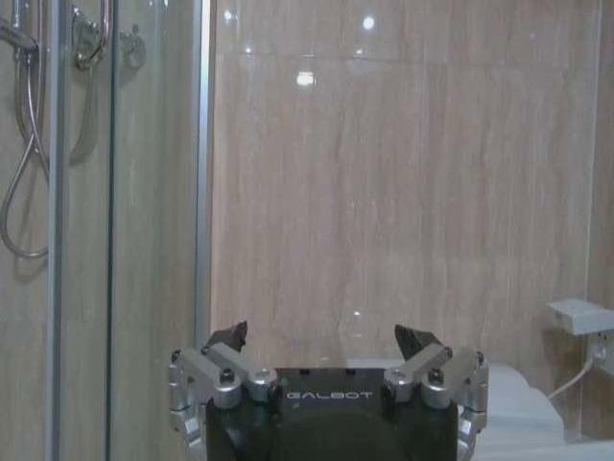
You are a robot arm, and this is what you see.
From the viewpoint of this photo, the spot at (416, 191) is 910 millimeters away.
The estimated depth of the spot at (503, 260) from the camera is 907 millimeters.
The spot at (338, 252) sits 912 millimeters from the camera.
The spot at (251, 284) sits 919 millimeters from the camera.
The spot at (212, 320) has a depth from the camera of 906 millimeters.
